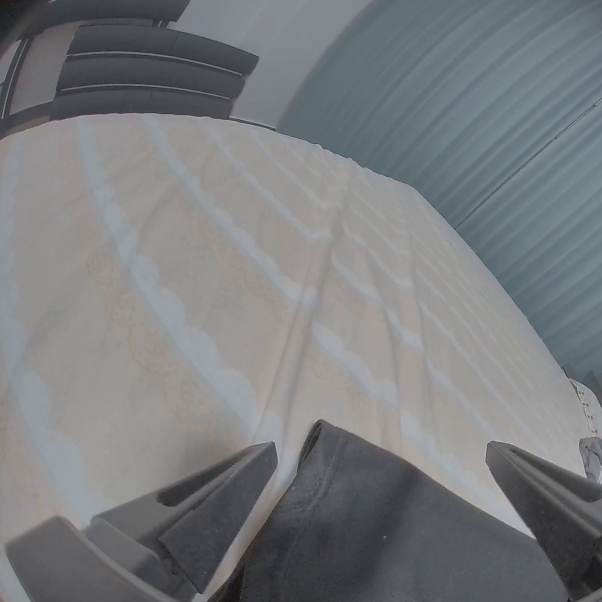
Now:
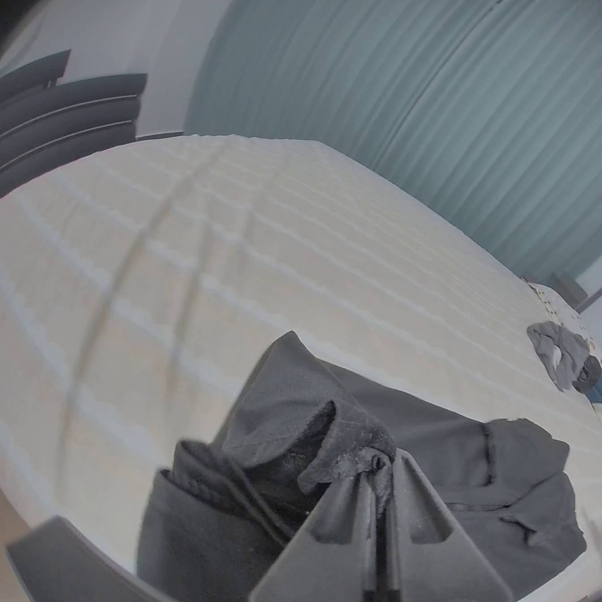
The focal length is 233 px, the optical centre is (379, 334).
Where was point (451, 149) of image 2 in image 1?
[533, 231]
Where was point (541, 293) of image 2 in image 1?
[581, 394]
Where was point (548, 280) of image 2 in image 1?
[585, 377]
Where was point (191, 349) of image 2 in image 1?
hidden
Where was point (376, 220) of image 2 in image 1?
[487, 311]
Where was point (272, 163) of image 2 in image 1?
[398, 213]
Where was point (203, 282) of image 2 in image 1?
[401, 426]
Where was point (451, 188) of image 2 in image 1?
[522, 268]
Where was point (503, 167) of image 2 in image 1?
[575, 260]
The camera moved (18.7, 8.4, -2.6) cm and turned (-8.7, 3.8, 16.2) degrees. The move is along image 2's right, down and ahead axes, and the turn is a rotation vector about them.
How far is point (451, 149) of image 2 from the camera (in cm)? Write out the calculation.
Same point in image 1: (533, 231)
Lens distortion: too large to triangulate
Estimated depth ≈ 114.2 cm
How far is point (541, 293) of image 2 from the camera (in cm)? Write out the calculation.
Same point in image 1: (581, 394)
Lens distortion: too large to triangulate
Estimated depth ≈ 123.7 cm
